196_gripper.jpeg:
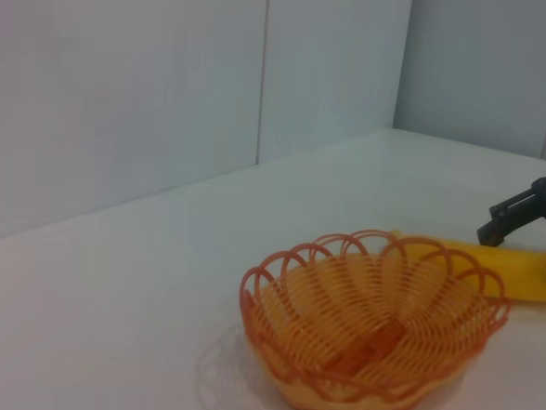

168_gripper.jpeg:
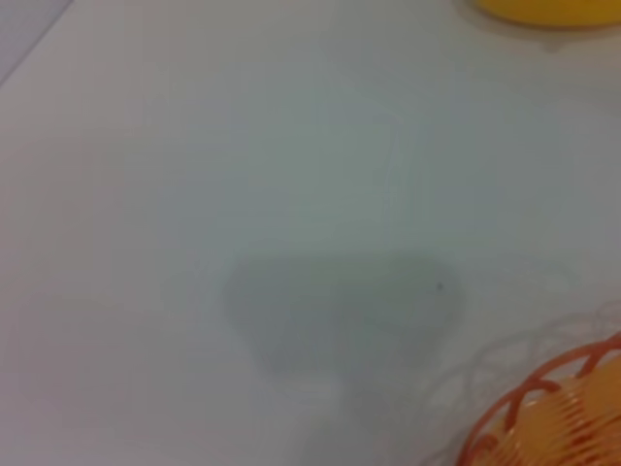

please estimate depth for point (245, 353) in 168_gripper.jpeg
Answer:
0.268 m or so.
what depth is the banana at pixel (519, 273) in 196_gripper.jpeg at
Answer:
0.403 m.
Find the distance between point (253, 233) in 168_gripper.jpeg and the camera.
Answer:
0.301 m from the camera.
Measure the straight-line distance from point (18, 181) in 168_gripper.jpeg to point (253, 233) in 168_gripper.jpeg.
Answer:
Close to 0.146 m.
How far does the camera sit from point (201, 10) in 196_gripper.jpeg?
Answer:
0.546 m from the camera.
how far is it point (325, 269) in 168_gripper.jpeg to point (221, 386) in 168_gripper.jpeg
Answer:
Approximately 0.073 m.
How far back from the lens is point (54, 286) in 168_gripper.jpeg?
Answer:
I'd say 0.301 m.
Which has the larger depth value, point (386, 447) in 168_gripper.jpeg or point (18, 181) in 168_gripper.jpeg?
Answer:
Point (18, 181) in 168_gripper.jpeg is further.
